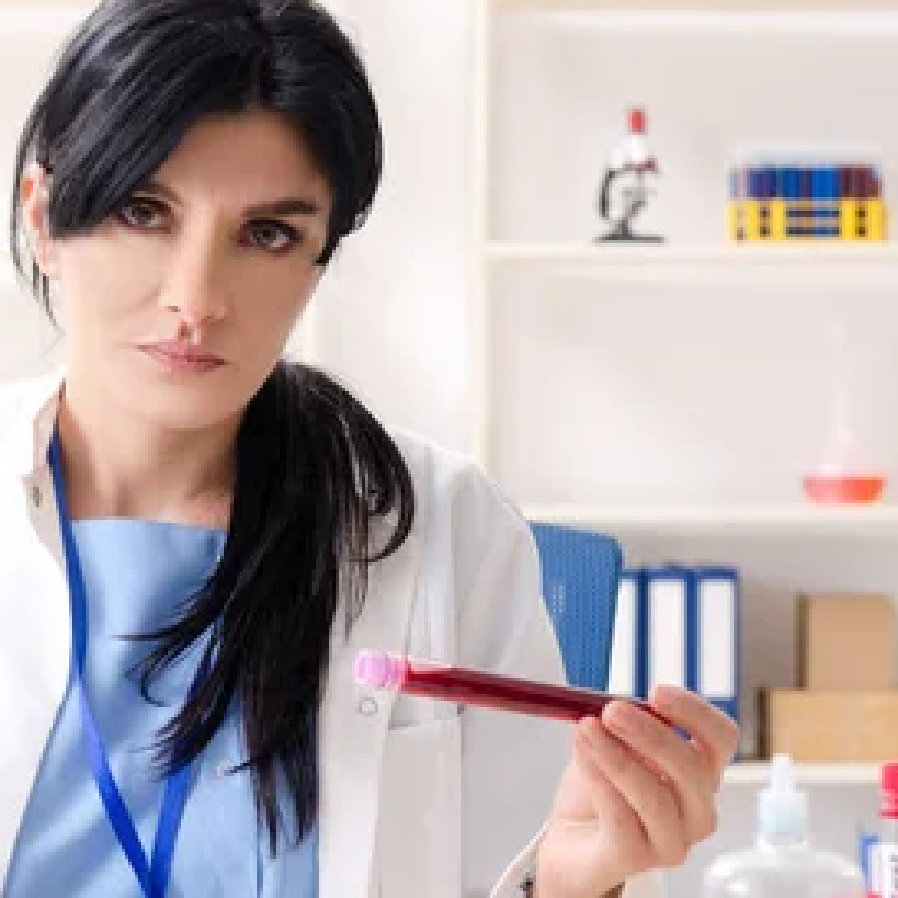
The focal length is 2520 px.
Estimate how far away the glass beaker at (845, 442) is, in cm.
395.3
